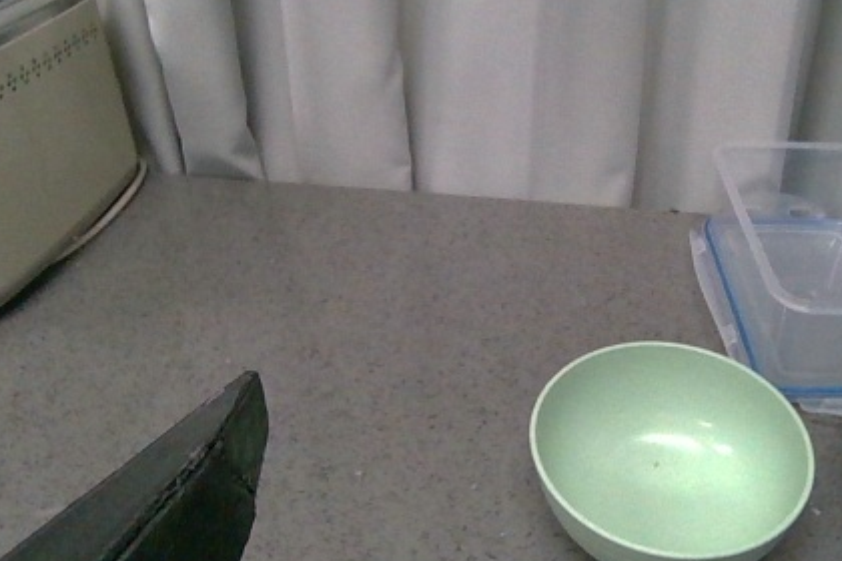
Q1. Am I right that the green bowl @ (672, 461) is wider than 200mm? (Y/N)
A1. N

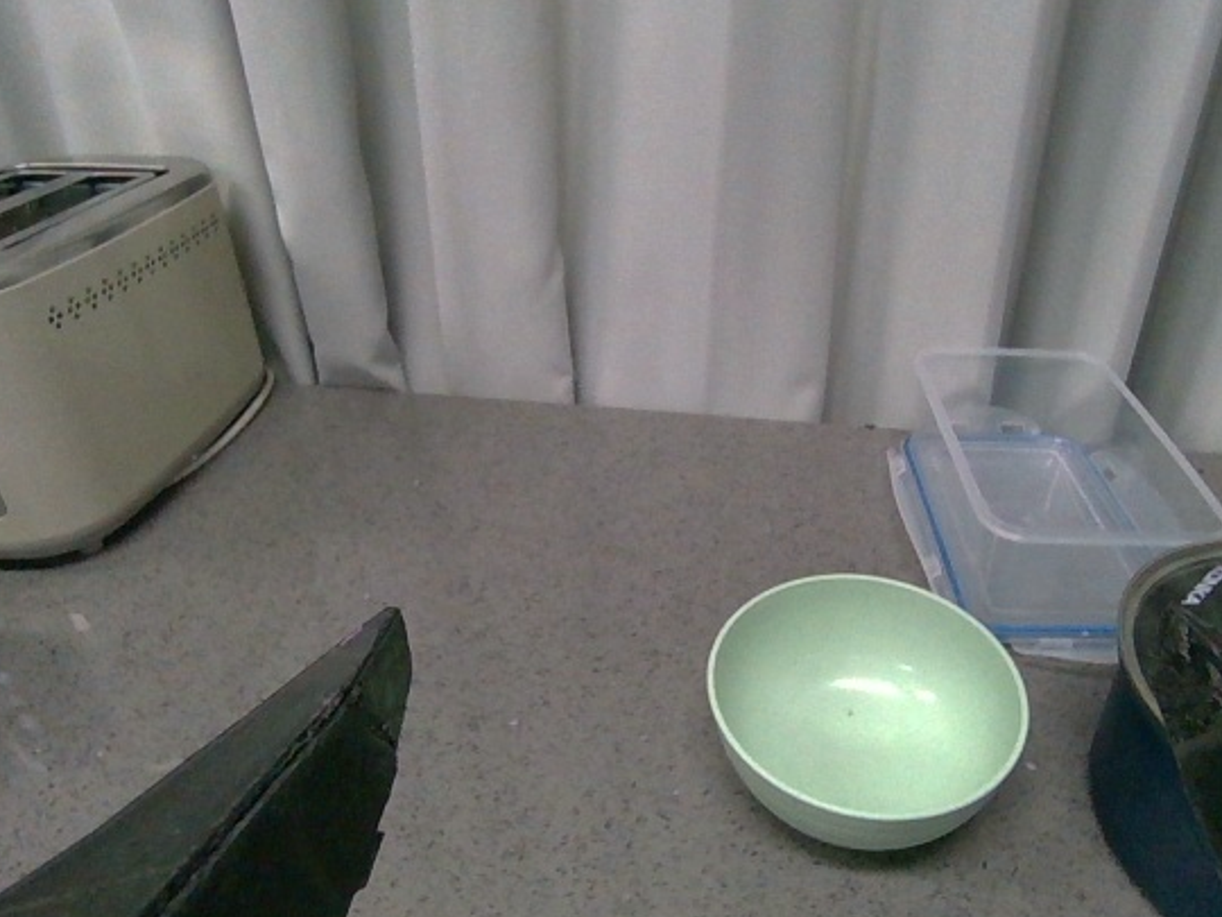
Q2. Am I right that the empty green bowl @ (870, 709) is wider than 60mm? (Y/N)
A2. Y

